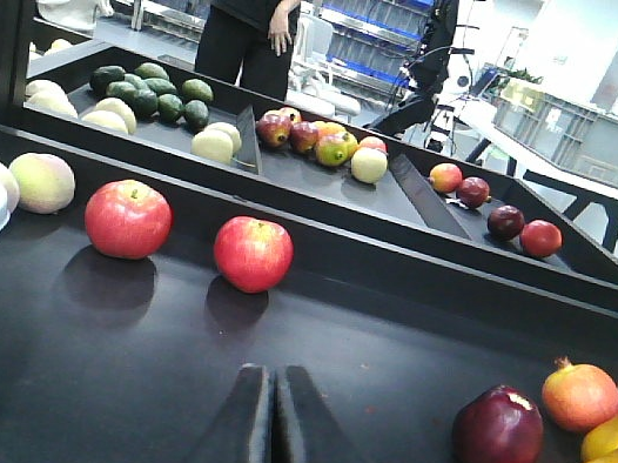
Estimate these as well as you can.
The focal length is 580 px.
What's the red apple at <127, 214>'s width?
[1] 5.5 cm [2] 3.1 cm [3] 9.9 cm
[3] 9.9 cm
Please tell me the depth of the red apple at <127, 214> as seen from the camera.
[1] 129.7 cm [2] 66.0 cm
[2] 66.0 cm
